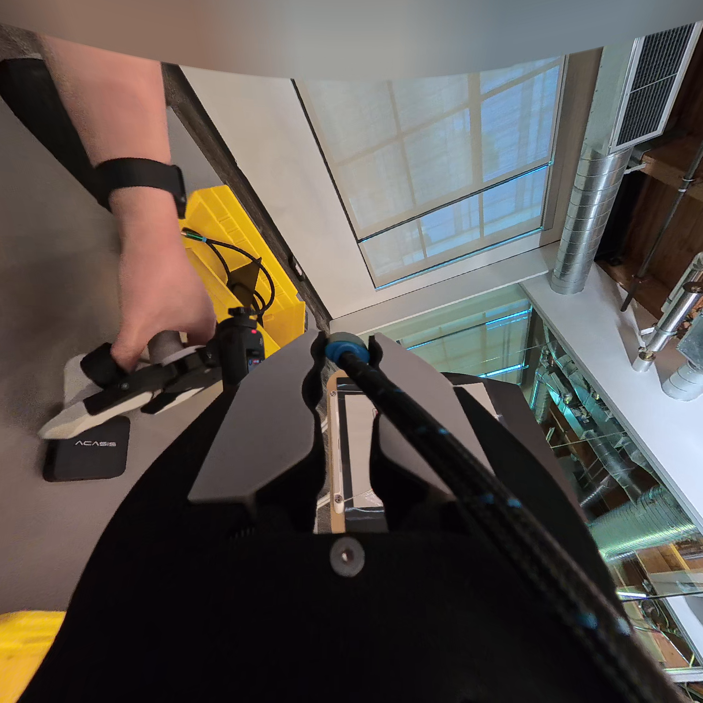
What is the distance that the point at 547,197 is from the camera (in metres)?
3.075

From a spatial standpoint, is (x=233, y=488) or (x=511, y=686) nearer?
(x=511, y=686)

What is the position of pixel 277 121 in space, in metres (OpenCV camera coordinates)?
(-0.597, -1.849, 2.374)

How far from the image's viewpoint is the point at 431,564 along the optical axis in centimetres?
4.9

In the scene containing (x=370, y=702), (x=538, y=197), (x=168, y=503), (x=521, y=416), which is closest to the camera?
(x=370, y=702)

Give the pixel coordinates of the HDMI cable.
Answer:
(430, 430)

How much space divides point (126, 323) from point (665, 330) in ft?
10.126

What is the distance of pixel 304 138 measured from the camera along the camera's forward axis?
248.5cm

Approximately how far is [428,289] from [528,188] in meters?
1.425

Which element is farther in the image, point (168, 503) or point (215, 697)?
point (168, 503)

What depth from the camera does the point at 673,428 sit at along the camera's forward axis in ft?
7.275

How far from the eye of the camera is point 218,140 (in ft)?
7.939

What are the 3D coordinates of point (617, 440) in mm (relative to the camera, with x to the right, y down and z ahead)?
(2743, 914, 3037)

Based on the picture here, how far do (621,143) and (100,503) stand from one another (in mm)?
3054

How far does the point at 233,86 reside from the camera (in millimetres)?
2192

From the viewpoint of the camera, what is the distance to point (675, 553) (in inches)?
124.99

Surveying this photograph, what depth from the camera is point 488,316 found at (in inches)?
177.16

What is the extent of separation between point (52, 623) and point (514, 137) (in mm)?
3705
